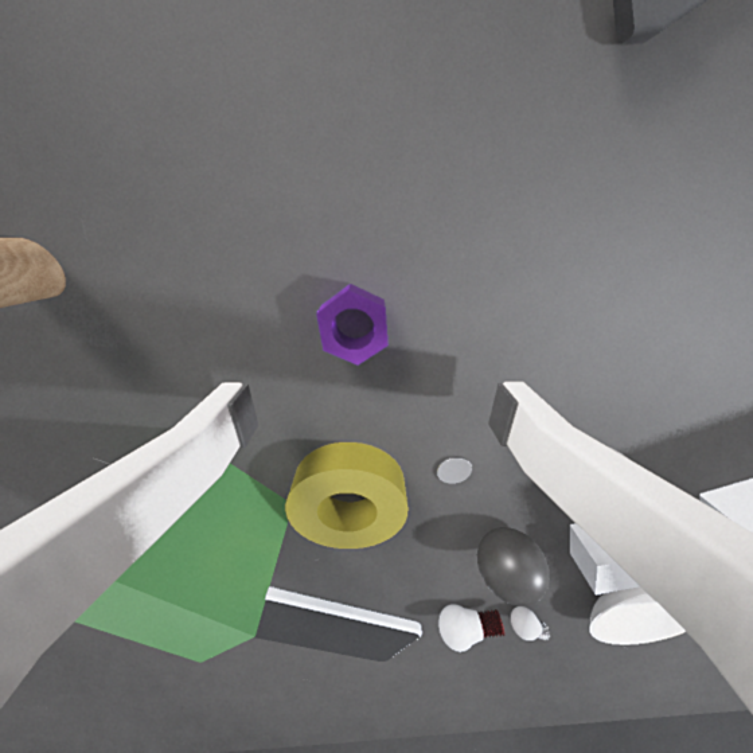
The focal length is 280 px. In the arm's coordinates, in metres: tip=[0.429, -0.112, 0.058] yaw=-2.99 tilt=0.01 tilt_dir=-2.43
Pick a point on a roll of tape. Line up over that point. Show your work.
Roll of tape: at (340, 515)
Where the gripper would land: (373, 383)
Offset right in the picture ≈ -0.021 m
Offset up in the picture ≈ -0.083 m
Picture right, in the arm's axes = (cos(yaw), sin(yaw)) = (cos(-2.99), sin(-2.99)) = (-0.989, -0.151)
Picture up, in the arm's axes = (-sin(yaw), cos(yaw)) = (0.151, -0.989)
Move = offset right × picture right + offset up × picture up = -0.021 × (-0.989, -0.151) + (-0.083) × (0.151, -0.989) = (0.008, 0.085) m
New position = tip + move = (0.429, -0.112) + (0.008, 0.085) = (0.437, -0.027) m
Distance to move = √(0.008² + 0.085²) = 0.085 m
Lined up to begin with (within 0.02 m)? 0.085 ≥ 0.02, so no
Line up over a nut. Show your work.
Nut: at (348, 343)
Where the gripper would land: (373, 383)
Offset right in the picture ≈ -0.011 m
Offset up in the picture ≈ 0.024 m
Picture right, in the arm's axes = (cos(yaw), sin(yaw)) = (cos(-2.99), sin(-2.99)) = (-0.989, -0.151)
Picture up, in the arm's axes = (-sin(yaw), cos(yaw)) = (0.151, -0.989)
Move = offset right × picture right + offset up × picture up = -0.011 × (-0.989, -0.151) + 0.024 × (0.151, -0.989) = (0.015, -0.022) m
New position = tip + move = (0.429, -0.112) + (0.015, -0.022) = (0.444, -0.134) m
Distance to move = √(0.015² + (-0.022)²) = 0.027 m
Lined up to begin with (within 0.02 m)? 0.027 ≥ 0.02, so no
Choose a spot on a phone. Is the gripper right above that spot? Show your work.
Phone: at (334, 627)
Where the gripper would land: (373, 383)
Offset right in the picture ≈ -0.035 m
Offset up in the picture ≈ -0.229 m
Picture right, in the arm's axes = (cos(yaw), sin(yaw)) = (cos(-2.99), sin(-2.99)) = (-0.989, -0.151)
Picture up, in the arm's axes = (-sin(yaw), cos(yaw)) = (0.151, -0.989)
Move = offset right × picture right + offset up × picture up = -0.035 × (-0.989, -0.151) + (-0.229) × (0.151, -0.989) = (0.000, 0.232) m
New position = tip + move = (0.429, -0.112) + (0.000, 0.232) = (0.429, 0.120) m
Distance to move = √(0.000² + 0.232²) = 0.232 m
Lined up (within 0.02 m)? 0.232 ≥ 0.02, so no
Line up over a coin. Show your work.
Coin: at (453, 469)
Where the gripper would land: (373, 383)
Offset right in the picture ≈ 0.044 m
Offset up in the picture ≈ -0.055 m
Picture right, in the arm's axes = (cos(yaw), sin(yaw)) = (cos(-2.99), sin(-2.99)) = (-0.989, -0.151)
Picture up, in the arm's axes = (-sin(yaw), cos(yaw)) = (0.151, -0.989)
Move = offset right × picture right + offset up × picture up = 0.044 × (-0.989, -0.151) + (-0.055) × (0.151, -0.989) = (-0.052, 0.048) m
New position = tip + move = (0.429, -0.112) + (-0.052, 0.048) = (0.377, -0.064) m
Distance to move = √((-0.052)² + 0.048²) = 0.071 m
Lined up to begin with (within 0.02 m)? 0.071 ≥ 0.02, so no
